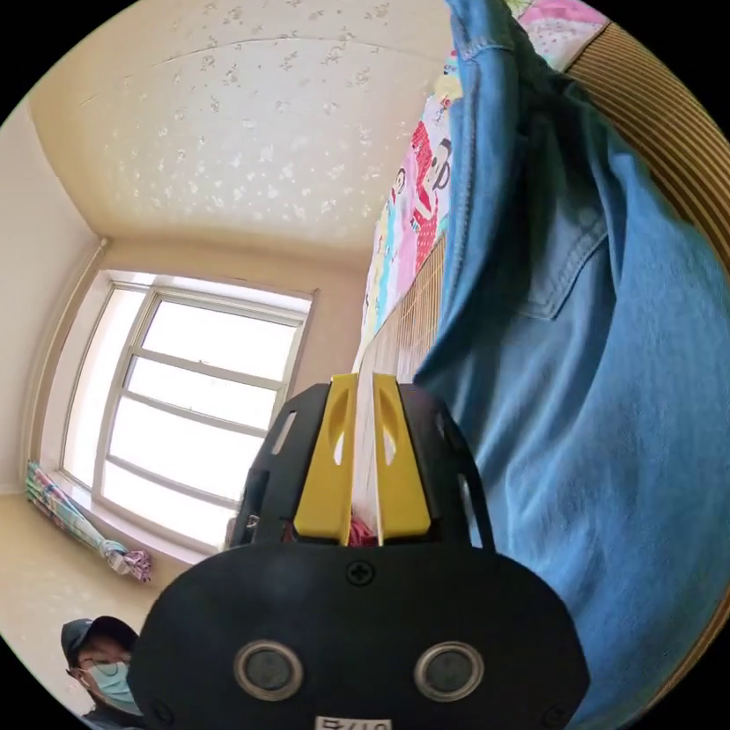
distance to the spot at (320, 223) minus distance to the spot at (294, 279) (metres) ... -0.25
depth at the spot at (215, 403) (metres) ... 1.36
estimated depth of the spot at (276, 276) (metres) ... 1.44
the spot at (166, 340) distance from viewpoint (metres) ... 1.41
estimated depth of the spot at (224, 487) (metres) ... 1.23
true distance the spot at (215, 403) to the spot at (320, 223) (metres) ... 1.23
